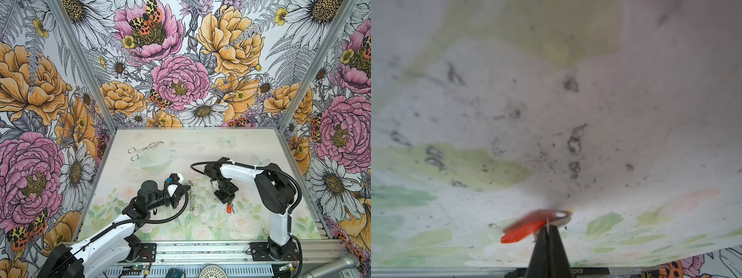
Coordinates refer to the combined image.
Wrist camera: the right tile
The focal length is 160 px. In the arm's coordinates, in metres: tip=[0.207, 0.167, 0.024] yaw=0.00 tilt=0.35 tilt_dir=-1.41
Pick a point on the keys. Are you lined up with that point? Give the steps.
Keys: pixel (522, 233)
Spot straight below the gripper: (545, 213)
Error right in the image ≈ -0.017 m
Error up in the image ≈ -0.023 m
Image right, in the arm's axes = (cos(yaw), sin(yaw)) = (cos(0.00), sin(0.00)) = (1.000, 0.000)
Image up, in the arm's axes = (-sin(yaw), cos(yaw)) = (0.000, 1.000)
Move = error right * image right + error up * image up = -0.017 * (1.000, 0.000) + (-0.023) * (0.000, 1.000) = (-0.017, -0.023) m
New position = tip + move = (0.207, 0.167) + (-0.017, -0.023) = (0.190, 0.144) m
Length of the move = sqrt((-0.017)^2 + (-0.023)^2) = 0.029 m
Lined up (within 0.02 m)? 0.029 >= 0.02, so no
